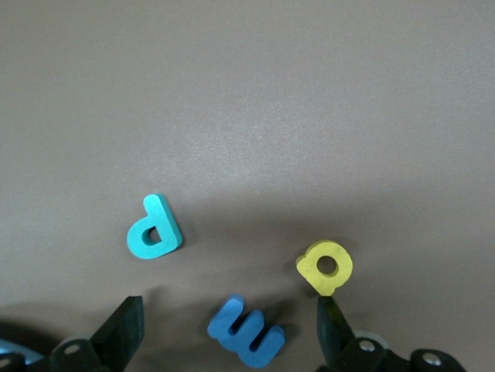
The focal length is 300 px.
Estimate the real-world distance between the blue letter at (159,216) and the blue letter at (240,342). around 7.8 centimetres
